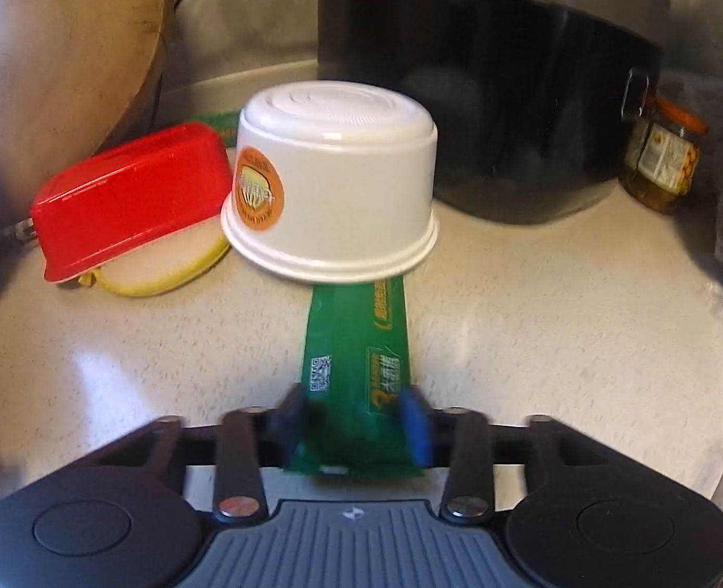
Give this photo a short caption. Gripper facing kitchen counter items
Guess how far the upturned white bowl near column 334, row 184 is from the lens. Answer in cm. approx. 21.4cm
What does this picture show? A black gripper points at a green packet partly under an upturned white bowl on a speckled counter, with a red container, a large dark pot-like object and a jar around it.
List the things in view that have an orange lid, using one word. Jar
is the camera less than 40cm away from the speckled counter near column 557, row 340 yes
